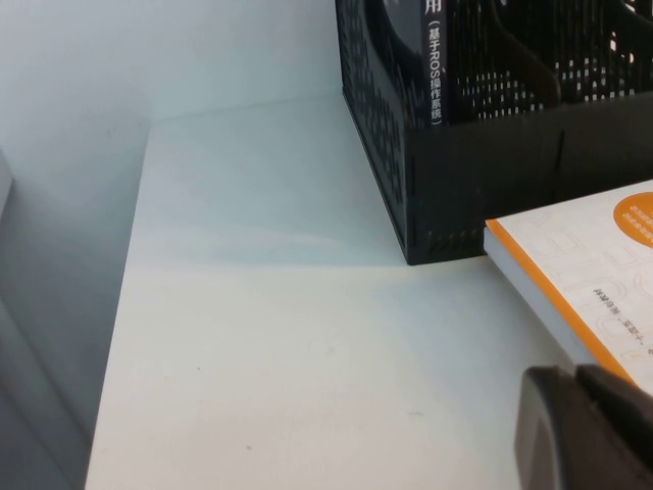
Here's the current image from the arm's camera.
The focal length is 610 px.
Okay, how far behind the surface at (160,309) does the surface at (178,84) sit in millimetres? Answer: 183
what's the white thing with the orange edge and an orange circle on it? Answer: a book
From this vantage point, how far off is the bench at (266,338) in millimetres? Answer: 344
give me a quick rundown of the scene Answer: A white tabletop fills most of the view, with a lot of clear space in the middle and on the left. A black plastic basket holding something with Chinese text on it is at the top right, and a white and orange book lies flat next to it. Part of a dark gripper shows in the bottom right corner.
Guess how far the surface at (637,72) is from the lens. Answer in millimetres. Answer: 443
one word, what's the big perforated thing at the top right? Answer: basket
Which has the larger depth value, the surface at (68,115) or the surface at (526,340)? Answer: surface at (68,115)
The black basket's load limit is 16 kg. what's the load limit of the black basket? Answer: 16 kg
